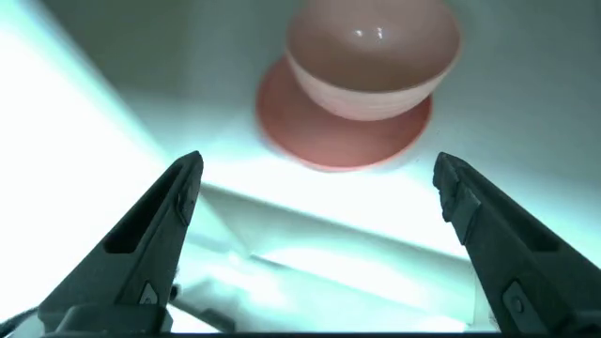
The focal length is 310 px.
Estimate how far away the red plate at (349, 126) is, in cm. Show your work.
Real size ≈ 14.8 cm
Edges: (256, 102), (412, 143)
Size in pixels = √((412 - 256)² + (143 - 102)²) = 161 px
Distance from the camera = focal length · real size / size in pixels = 310 · 14.8 / 161 = 28.5 cm
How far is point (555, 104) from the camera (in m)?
0.27
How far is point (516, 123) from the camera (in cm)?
26.7
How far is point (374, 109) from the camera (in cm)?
23.8
